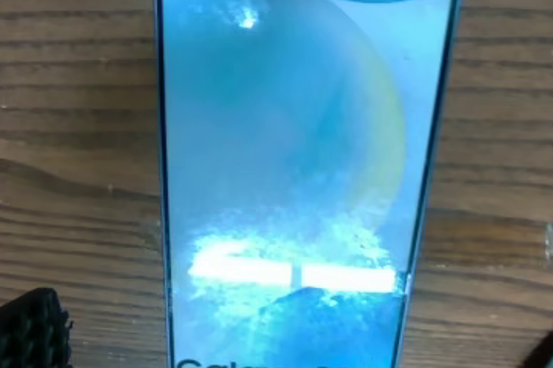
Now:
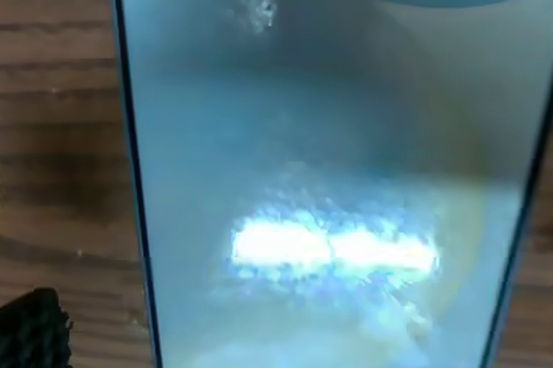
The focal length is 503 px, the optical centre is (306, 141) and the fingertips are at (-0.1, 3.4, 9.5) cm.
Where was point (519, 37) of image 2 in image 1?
[420, 24]
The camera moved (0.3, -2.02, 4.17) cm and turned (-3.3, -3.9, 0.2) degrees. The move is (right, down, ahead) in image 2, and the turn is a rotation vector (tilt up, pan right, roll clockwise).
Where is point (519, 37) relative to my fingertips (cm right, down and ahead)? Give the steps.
In image 1: (420, 24)
Lens distortion: small
Without the rotation = (420, 24) rotated by (3.3, 3.9, -0.2) degrees = (458, -10)
Shift in x = 458 - 519 = -61 px
Pixels from centre = 458 - 306 = 152 px
Depth = (focal length * move right - pixels from centre * move ahead) / shift = (503 * 0.3 - 152 * 4.17) / (-61) = (150.9 - 633.84) / (-61) = -482.94 / (-61) = 7.9 cm
Right of the camera = (x - centre x) * depth / focal length = (519 - 306) * 7.9 / 503 = 3.3 cm
Down from the camera = (y - centre y) * depth / focal length = (37 - 141) * 7.9 / 503 = -1.6 cm
Offset = (right, down, depth) - fingertips = (3.3, -1.6, 7.9) - (-0.1, 3.4, 9.5) = (3.4, -5.0, -1.6) cm
Between the fingers? no
